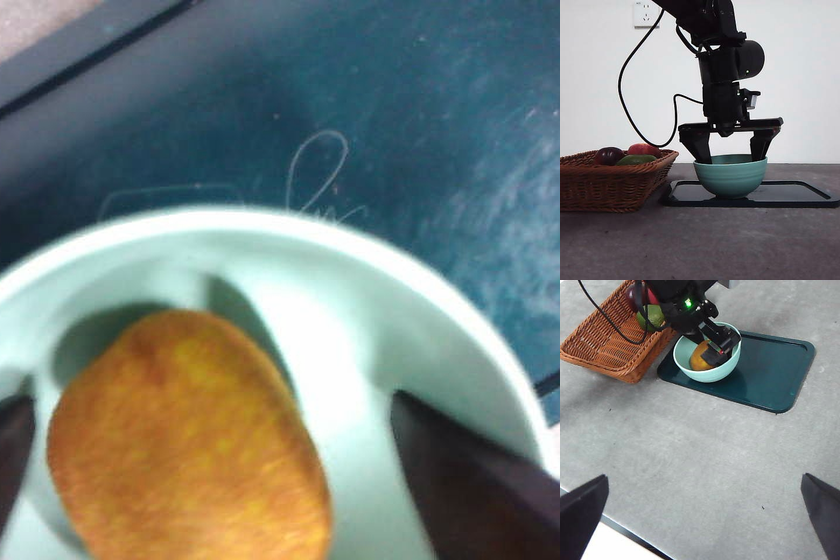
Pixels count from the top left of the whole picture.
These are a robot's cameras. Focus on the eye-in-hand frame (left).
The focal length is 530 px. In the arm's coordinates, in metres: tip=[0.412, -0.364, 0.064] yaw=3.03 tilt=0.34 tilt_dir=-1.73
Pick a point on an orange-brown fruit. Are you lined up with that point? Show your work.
Orange-brown fruit: at (183, 438)
Spot straight below the gripper: (219, 407)
Offset right in the image ~ -0.008 m
Offset up in the image ~ -0.002 m
Image right, in the arm's axes = (cos(yaw), sin(yaw)) = (cos(3.03), sin(3.03)) = (-0.994, 0.111)
Image up, in the arm's axes = (-sin(yaw), cos(yaw)) = (-0.111, -0.994)
Move = offset right * image right + offset up * image up = -0.008 * (-0.994, 0.111) + (-0.002) * (-0.111, -0.994) = (0.008, 0.001) m
Goal = tip + move = (0.412, -0.364) + (0.008, 0.001) = (0.420, -0.363) m
Distance to move = sqrt(0.008**2 + 0.001**2) = 0.008 m
Lined up (within 0.02 m)? 0.008 < 0.02, so yes
